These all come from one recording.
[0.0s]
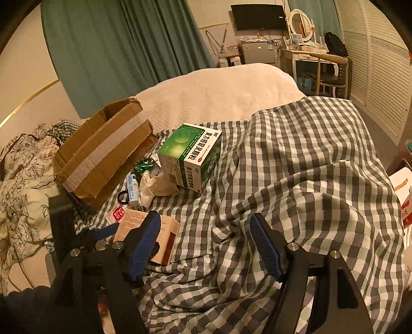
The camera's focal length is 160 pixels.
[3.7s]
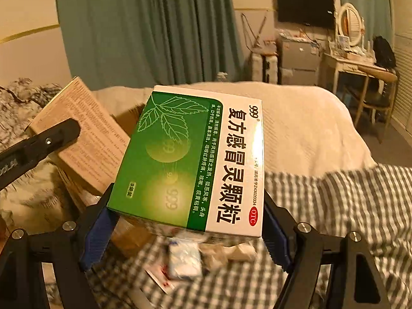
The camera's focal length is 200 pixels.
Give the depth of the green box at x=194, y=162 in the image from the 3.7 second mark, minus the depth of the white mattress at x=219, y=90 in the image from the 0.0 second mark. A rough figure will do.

-41 centimetres

